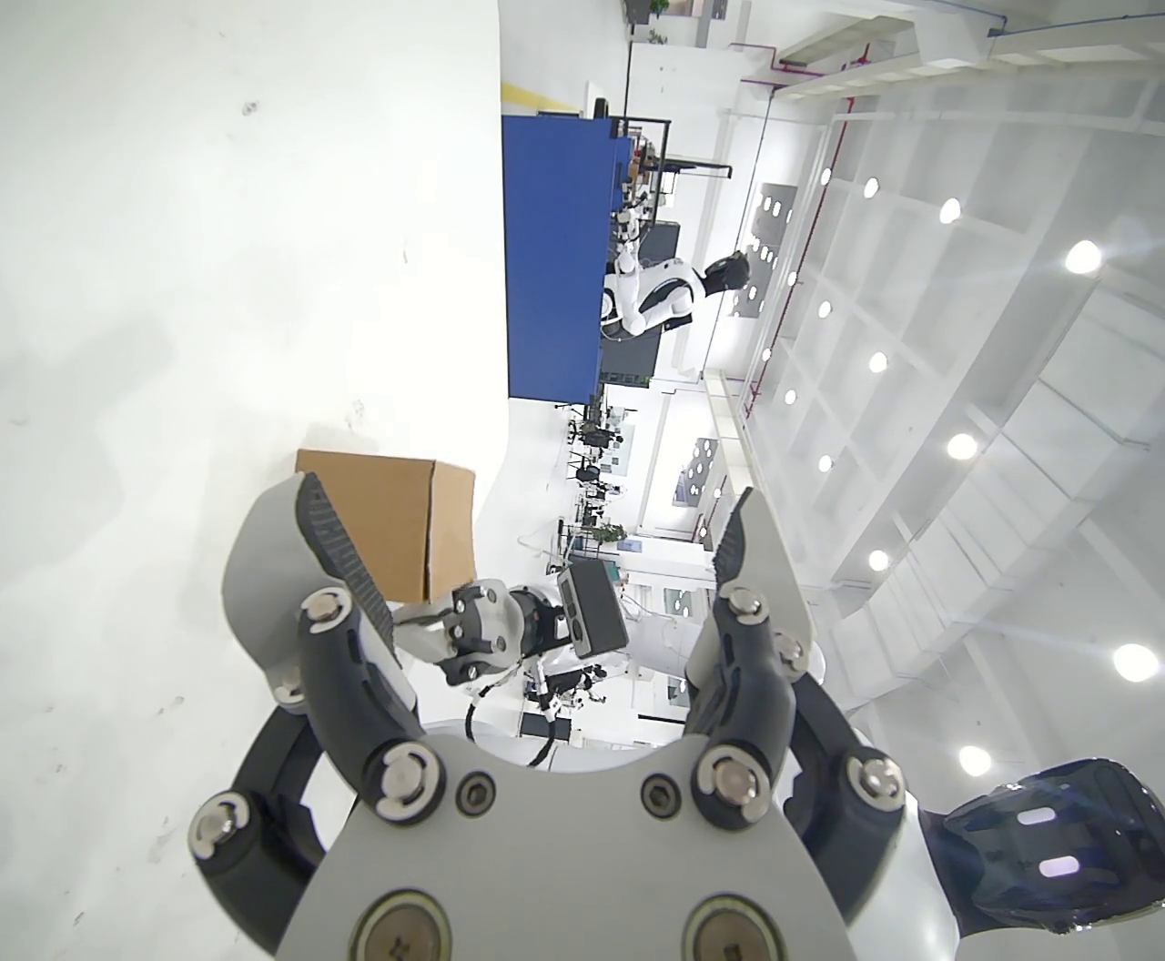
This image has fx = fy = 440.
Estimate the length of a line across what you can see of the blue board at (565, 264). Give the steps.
True size ~ 61.1 cm
Edges: (565, 116), (565, 402)
Size in pixels = 402 - 116 = 286 px
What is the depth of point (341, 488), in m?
0.241
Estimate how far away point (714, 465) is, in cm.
736.0
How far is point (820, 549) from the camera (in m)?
6.414
